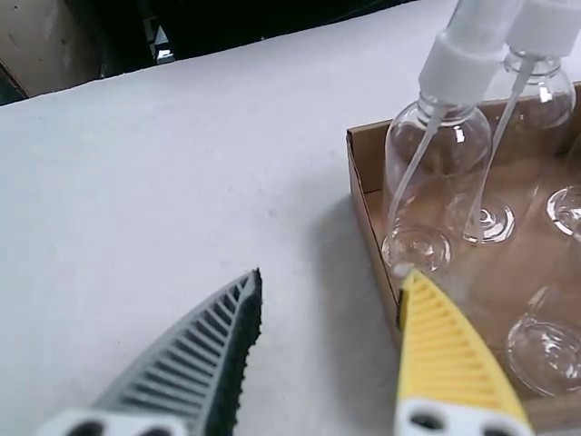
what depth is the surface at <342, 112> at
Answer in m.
0.325 m
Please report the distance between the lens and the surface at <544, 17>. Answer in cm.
15.7 cm
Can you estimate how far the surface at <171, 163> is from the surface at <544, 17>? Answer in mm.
250 mm
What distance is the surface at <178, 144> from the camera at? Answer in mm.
328 mm
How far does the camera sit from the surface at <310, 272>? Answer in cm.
23.5 cm
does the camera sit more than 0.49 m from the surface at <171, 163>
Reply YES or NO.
NO
